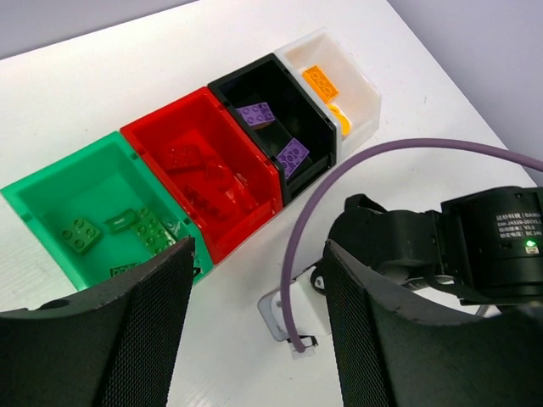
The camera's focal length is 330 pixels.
**Estimate how far the small green lego located at <80, 235> sits to the left or right of the gripper tips. In m, please. Number only. Count right as positive.**
-0.203

**Tool tip moves 0.06 m along its heading. Still short of the small green lego located at <80, 235> afterwards? Answer yes or no.**
yes

